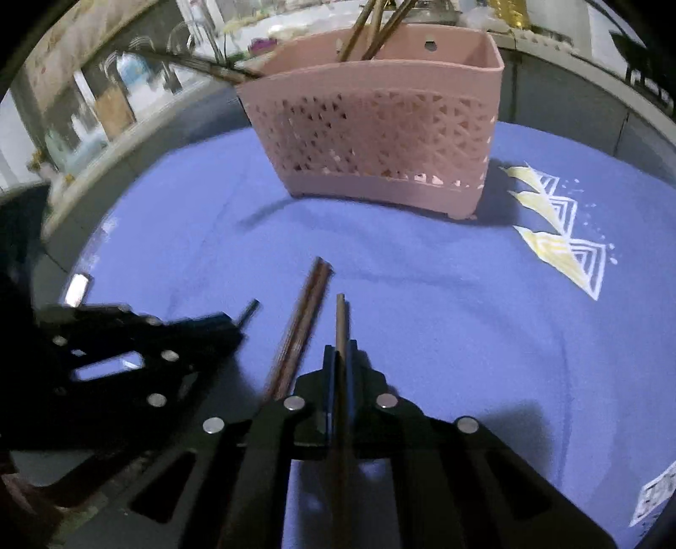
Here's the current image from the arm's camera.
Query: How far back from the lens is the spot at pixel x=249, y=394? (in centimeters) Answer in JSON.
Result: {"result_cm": 12.9}
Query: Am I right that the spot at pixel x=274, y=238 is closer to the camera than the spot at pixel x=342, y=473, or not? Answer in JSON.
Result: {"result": false}
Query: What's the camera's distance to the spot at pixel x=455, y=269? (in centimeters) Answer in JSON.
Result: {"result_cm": 14.1}
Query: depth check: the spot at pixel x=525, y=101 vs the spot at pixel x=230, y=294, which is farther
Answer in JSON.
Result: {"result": "spot at pixel x=525, y=101"}
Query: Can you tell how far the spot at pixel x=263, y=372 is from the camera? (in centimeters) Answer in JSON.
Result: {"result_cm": 13.5}
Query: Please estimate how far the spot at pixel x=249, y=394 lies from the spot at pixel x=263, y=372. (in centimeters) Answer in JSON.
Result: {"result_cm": 1.6}
